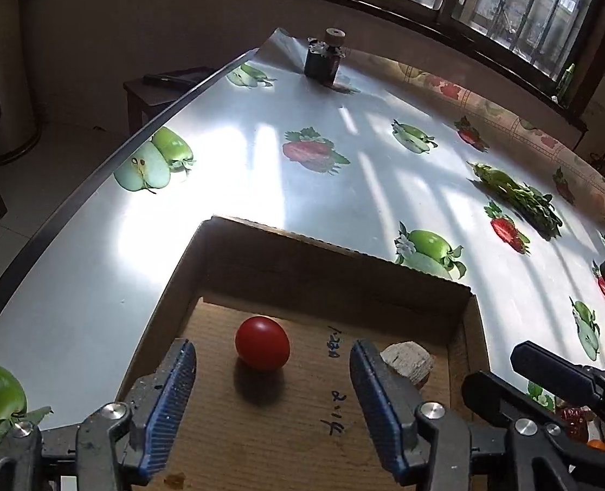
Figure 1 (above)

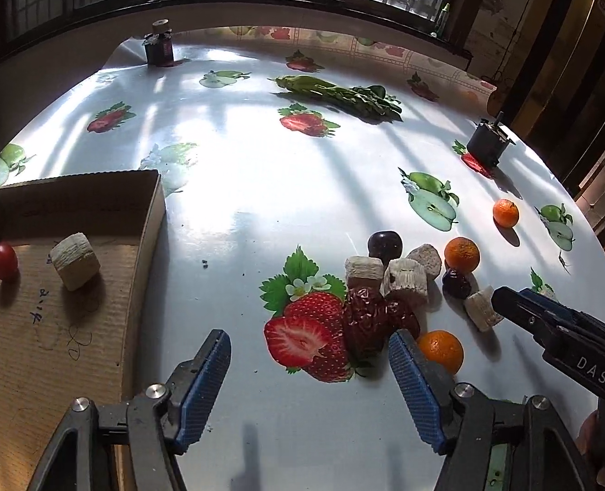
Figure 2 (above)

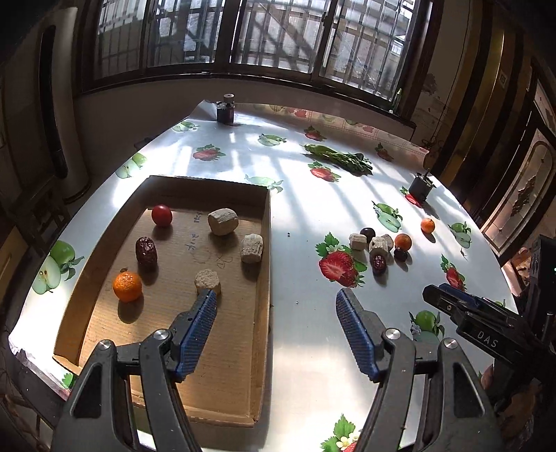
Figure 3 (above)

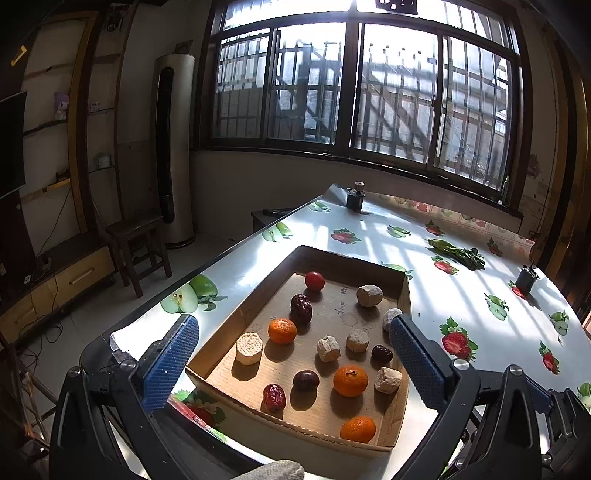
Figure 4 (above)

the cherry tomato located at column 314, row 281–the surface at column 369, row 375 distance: 6.6 inches
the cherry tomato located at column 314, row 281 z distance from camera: 13.7 inches
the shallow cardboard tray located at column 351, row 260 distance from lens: 15.4 inches
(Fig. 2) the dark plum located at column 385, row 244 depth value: 7.8 inches
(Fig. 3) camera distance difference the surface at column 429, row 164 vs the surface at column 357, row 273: 39.6 inches
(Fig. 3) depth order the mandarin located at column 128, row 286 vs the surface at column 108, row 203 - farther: the surface at column 108, row 203
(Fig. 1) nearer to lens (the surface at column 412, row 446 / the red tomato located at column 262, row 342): the surface at column 412, row 446
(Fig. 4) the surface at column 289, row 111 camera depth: 60.0 inches
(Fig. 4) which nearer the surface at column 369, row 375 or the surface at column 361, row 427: the surface at column 361, row 427
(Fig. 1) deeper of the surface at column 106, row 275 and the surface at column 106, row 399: the surface at column 106, row 275
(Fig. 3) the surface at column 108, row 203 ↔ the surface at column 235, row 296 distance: 10.6 inches
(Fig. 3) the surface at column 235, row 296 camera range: 8.9 inches
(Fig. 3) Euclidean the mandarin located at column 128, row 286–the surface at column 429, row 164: 72.3 inches
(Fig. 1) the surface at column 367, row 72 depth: 22.5 inches
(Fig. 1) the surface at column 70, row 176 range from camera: 48.5 inches
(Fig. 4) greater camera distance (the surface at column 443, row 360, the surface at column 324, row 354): the surface at column 324, row 354
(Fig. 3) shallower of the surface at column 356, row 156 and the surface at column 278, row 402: the surface at column 278, row 402
